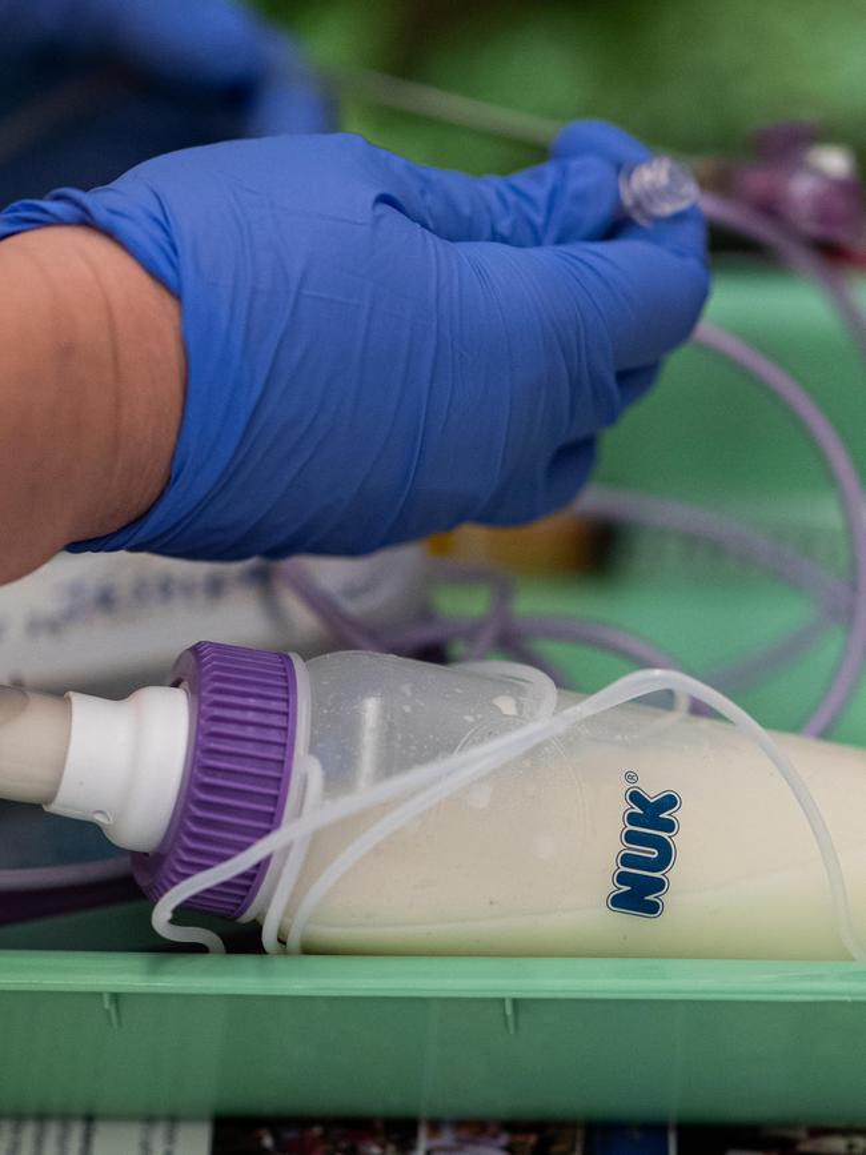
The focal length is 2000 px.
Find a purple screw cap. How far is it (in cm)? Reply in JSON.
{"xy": [228, 770], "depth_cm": 35.6}
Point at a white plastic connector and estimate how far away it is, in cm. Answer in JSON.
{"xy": [125, 764], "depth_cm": 35.5}
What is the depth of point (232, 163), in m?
0.375
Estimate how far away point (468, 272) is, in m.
0.390
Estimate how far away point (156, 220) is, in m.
0.357
